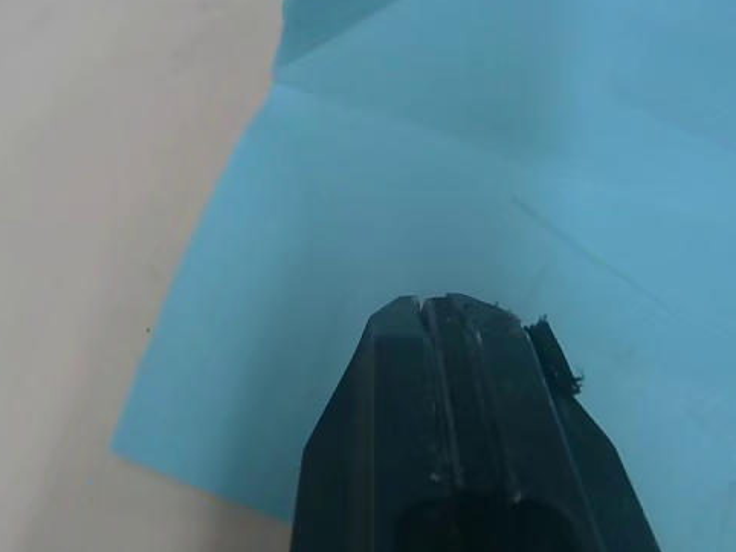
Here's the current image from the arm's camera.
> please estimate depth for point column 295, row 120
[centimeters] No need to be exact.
It's about 11 centimeters away.
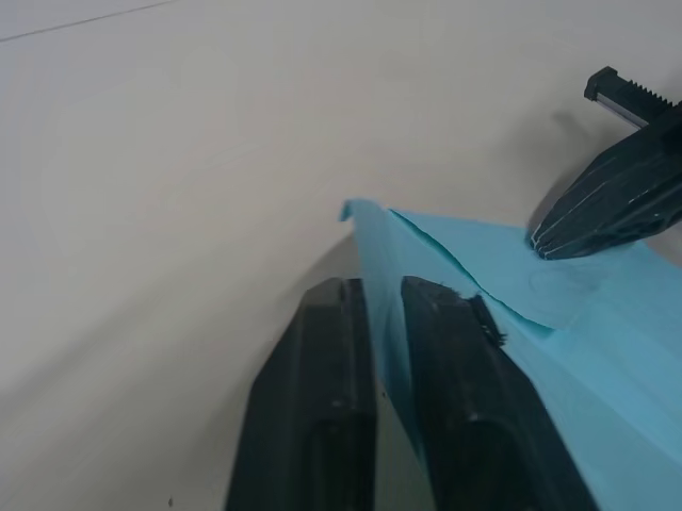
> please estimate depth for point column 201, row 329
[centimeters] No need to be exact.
It's about 11 centimeters away.
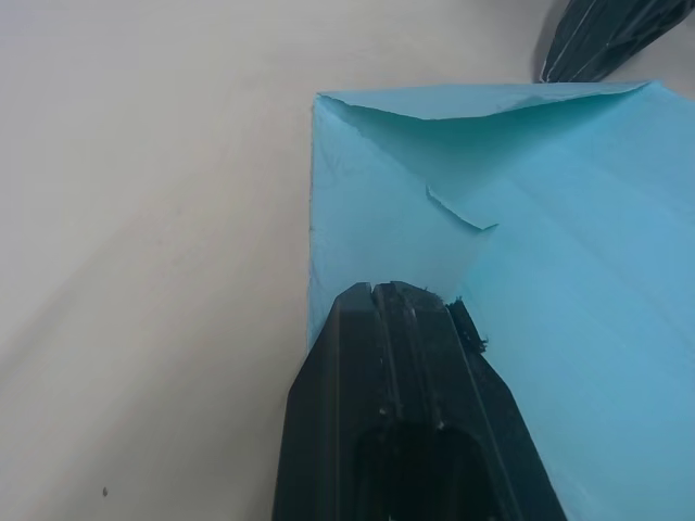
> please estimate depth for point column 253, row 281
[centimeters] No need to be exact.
It's about 10 centimeters away.
